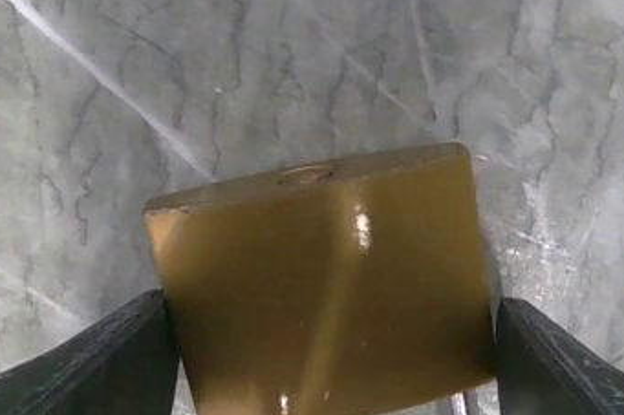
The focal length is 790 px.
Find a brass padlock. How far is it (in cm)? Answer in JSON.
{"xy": [322, 258], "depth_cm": 13.2}
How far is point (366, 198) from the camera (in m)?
0.131
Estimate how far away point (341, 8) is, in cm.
14.0
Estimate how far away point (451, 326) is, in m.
0.139
